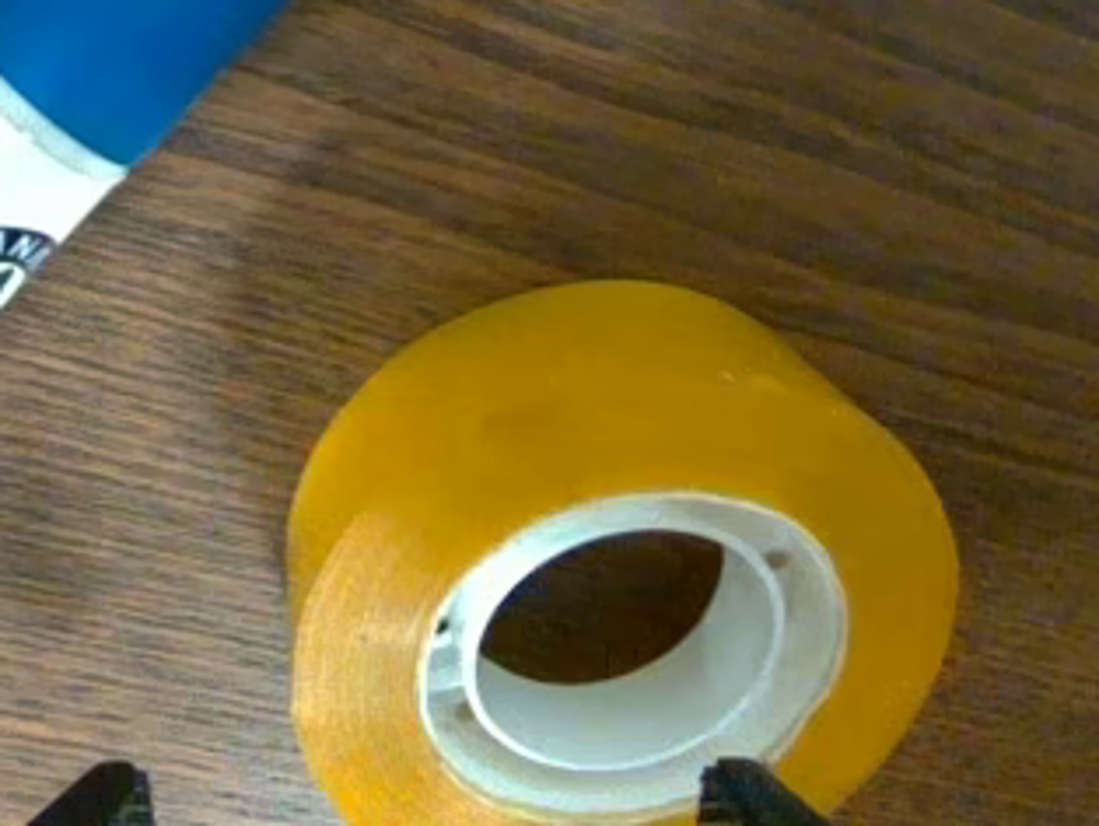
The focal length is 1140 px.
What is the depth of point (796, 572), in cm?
9.4
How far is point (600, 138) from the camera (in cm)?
9.3
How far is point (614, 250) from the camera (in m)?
0.10
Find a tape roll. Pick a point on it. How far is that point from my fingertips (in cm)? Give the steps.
Where the fingertips would meet: pixel (429, 818), depth ≈ 9.5 cm
Tape roll: pixel (596, 414), depth ≈ 8.5 cm
Forward = object depth - fingertip depth = 8.5 - 9.5 = -1.0 cm
Right of the fingertips ≈ 1.3 cm
Down from the fingertips ≈ -3.4 cm
Distance = √(forward² + right² + down²) = √((-1.0)² + 1.3² + (-3.4)²) = 3.8 cm
